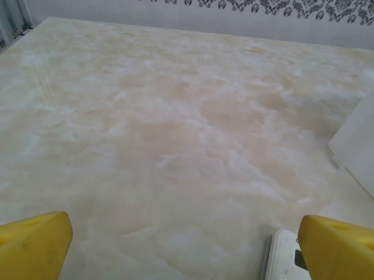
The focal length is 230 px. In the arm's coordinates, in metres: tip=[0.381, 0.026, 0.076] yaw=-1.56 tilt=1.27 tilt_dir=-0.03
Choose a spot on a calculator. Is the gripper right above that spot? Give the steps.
Calculator: pixel (283, 256)
Going straight down, the gripper lands at: (172, 275)
Error right in the image ≈ 0.065 m
Error up in the image ≈ 0.007 m
Image right, in the arm's axes = (cos(yaw), sin(yaw)) = (cos(-1.56), sin(-1.56)) = (0.011, -1.000)
Image up, in the arm's axes = (-sin(yaw), cos(yaw)) = (1.000, 0.011)
Move = error right × image right + error up × image up = 0.065 × (0.011, -1.000) + 0.007 × (1.000, 0.011) = (0.008, -0.065) m
New position = tip + move = (0.381, 0.026) + (0.008, -0.065) = (0.389, -0.039) m
Length of the move = √(0.008² + (-0.065)²) = 0.065 m
Lined up (within 0.02 m)? 0.065 ≥ 0.02, so no
